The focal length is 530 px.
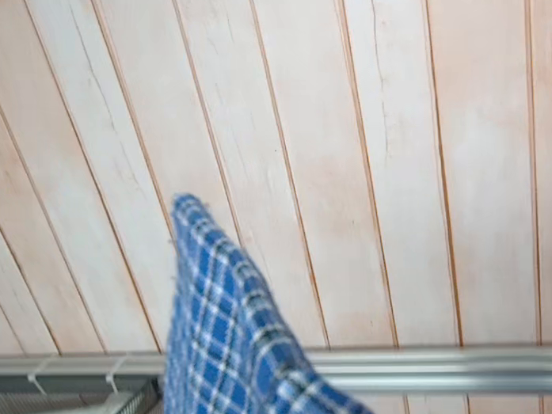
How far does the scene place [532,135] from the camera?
0.396 meters

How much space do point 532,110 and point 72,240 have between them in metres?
0.474

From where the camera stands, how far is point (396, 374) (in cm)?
48.3

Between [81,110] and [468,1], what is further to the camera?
[81,110]

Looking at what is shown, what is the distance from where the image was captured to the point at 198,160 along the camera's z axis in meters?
0.525

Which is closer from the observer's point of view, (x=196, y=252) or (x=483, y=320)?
(x=196, y=252)

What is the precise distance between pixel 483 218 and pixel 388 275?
10.3 cm

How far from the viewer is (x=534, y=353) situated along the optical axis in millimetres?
432

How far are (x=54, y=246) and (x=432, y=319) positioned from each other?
16.12 inches

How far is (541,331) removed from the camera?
1.437 ft

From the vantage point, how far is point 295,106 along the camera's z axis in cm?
47.1

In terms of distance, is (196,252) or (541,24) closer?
(196,252)

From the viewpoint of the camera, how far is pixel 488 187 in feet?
1.382

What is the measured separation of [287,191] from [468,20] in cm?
20.3

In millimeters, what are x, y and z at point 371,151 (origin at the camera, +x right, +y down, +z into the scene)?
(83, -43, 454)

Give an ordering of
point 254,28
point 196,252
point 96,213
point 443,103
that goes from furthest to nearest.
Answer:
point 96,213, point 254,28, point 443,103, point 196,252

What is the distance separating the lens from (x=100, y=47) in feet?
1.730

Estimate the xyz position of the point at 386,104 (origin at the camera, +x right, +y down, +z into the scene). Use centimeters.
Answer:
(9.2, -7.6, 43.8)

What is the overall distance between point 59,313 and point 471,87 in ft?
1.680

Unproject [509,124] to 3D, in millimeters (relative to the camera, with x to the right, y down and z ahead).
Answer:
(183, -61, 401)

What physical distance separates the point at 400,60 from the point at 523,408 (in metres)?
0.335

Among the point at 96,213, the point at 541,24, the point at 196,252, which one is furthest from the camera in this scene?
the point at 96,213

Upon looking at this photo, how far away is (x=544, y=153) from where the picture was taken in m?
0.395
